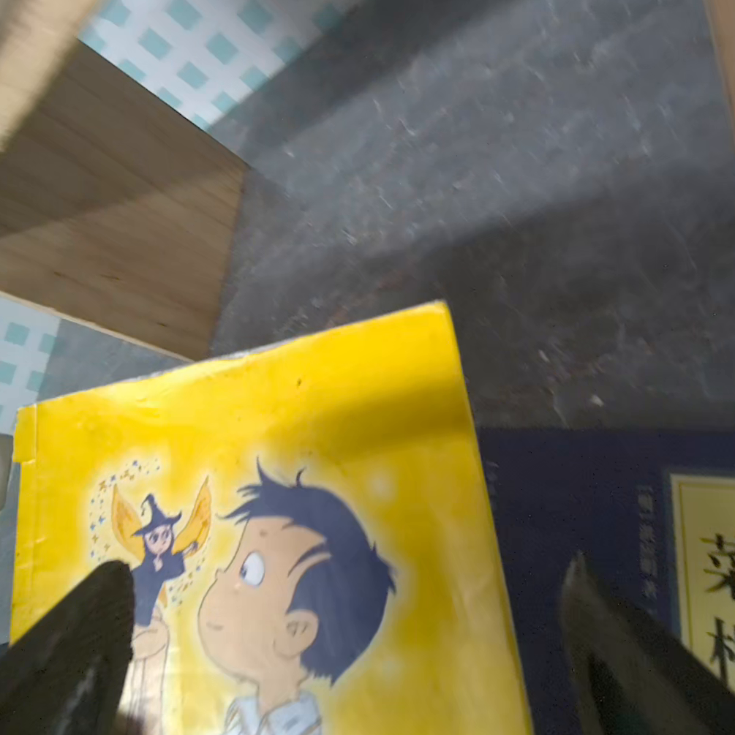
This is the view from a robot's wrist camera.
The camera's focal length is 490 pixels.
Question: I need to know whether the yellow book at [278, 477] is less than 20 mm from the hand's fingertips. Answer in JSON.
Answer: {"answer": false}

